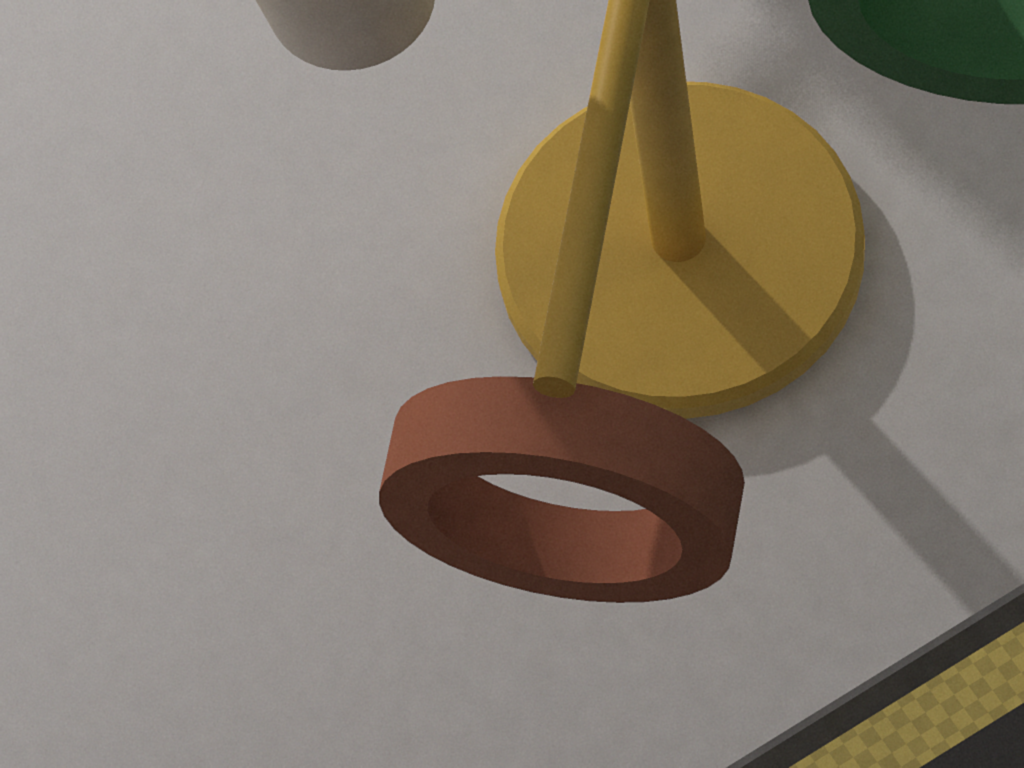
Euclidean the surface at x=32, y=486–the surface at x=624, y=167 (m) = 0.2
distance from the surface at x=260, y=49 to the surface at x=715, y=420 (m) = 0.2
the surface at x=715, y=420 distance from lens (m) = 1.3
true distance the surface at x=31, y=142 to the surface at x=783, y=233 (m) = 0.3
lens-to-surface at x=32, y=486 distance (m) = 1.3
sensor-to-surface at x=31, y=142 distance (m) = 1.4
